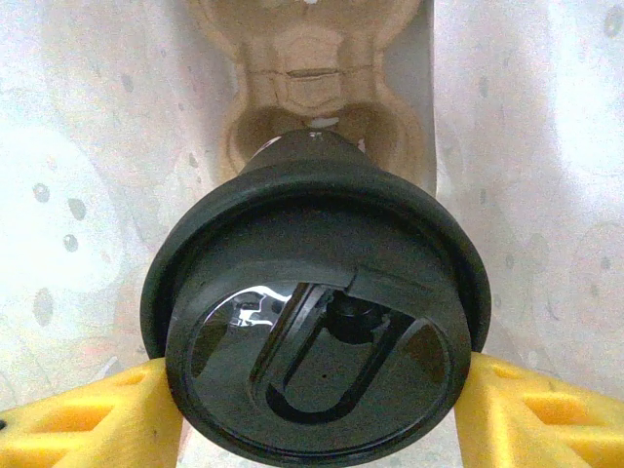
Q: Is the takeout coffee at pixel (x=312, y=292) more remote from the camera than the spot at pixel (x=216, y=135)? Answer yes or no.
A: No.
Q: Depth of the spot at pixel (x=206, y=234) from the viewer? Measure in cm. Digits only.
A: 8.4
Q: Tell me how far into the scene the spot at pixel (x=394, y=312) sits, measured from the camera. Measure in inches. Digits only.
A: 2.9
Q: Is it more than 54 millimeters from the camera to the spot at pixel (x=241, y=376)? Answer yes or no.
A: Yes.
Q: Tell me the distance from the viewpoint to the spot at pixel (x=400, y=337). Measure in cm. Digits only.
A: 7.7
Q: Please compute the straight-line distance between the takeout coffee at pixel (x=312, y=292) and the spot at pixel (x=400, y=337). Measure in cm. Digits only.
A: 2.1
